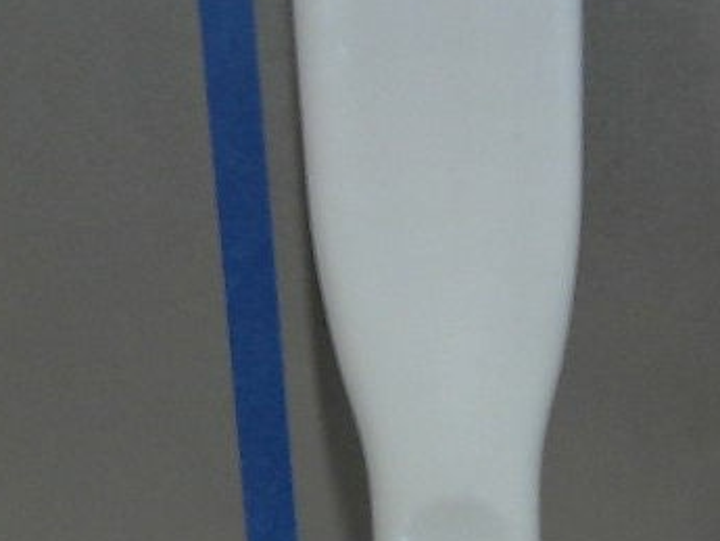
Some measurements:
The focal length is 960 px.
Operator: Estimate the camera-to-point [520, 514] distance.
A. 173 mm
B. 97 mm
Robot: A
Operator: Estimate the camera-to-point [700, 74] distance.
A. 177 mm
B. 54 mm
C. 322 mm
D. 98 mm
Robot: A
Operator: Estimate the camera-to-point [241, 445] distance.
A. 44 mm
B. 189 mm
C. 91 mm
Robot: B
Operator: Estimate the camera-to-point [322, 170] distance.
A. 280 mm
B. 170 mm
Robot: B
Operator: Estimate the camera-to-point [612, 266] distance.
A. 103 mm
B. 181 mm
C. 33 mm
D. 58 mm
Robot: B
